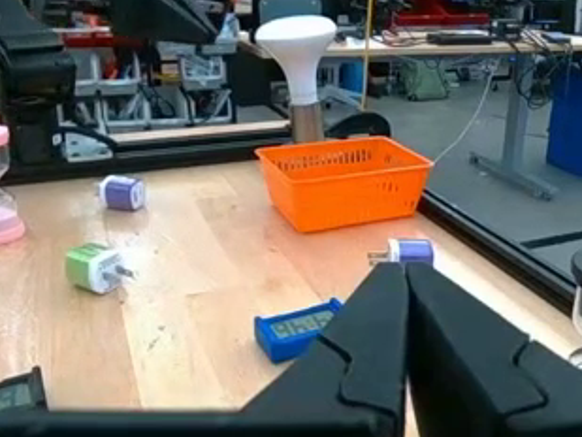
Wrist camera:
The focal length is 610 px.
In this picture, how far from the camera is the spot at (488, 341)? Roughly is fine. Its depth is about 0.07 m.
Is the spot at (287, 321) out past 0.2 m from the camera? yes
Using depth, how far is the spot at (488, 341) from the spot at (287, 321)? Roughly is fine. Close to 0.35 m.
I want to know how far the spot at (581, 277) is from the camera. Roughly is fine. Approximately 0.30 m.
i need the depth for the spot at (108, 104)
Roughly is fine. Looks like 2.31 m.
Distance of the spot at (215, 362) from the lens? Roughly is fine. It's about 0.40 m away.
